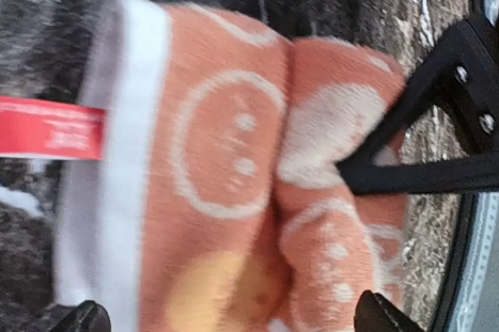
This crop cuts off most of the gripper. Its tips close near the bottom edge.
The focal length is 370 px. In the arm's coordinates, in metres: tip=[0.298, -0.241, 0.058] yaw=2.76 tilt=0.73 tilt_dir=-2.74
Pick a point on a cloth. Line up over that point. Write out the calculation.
Cloth: at (228, 251)
Where the gripper would land: (196, 294)
Offset right in the image ≈ 0.011 m
Offset up in the image ≈ 0.014 m
Image right, in the arm's axes = (cos(yaw), sin(yaw)) = (cos(2.76), sin(2.76)) = (-0.928, 0.372)
Image up, in the arm's axes = (-sin(yaw), cos(yaw)) = (-0.372, -0.928)
Move = offset right × image right + offset up × image up = 0.011 × (-0.928, 0.372) + 0.014 × (-0.372, -0.928) = (-0.015, -0.009) m
New position = tip + move = (0.298, -0.241) + (-0.015, -0.009) = (0.283, -0.250) m
Length of the move = √((-0.015)² + (-0.009)²) = 0.017 m
Lined up before the move (within 0.02 m)? 0.017 < 0.02, so yes
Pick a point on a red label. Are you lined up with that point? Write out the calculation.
Red label: at (21, 128)
Where the gripper would land: (196, 294)
Offset right in the image ≈ -0.052 m
Offset up in the image ≈ 0.054 m
Image right, in the arm's axes = (cos(yaw), sin(yaw)) = (cos(2.76), sin(2.76)) = (-0.928, 0.372)
Image up, in the arm's axes = (-sin(yaw), cos(yaw)) = (-0.372, -0.928)
Move = offset right × image right + offset up × image up = -0.052 × (-0.928, 0.372) + 0.054 × (-0.372, -0.928) = (0.028, -0.069) m
New position = tip + move = (0.298, -0.241) + (0.028, -0.069) = (0.326, -0.310) m
Length of the move = √(0.028² + (-0.069)²) = 0.074 m
Lined up (within 0.02 m)? 0.074 ≥ 0.02, so no
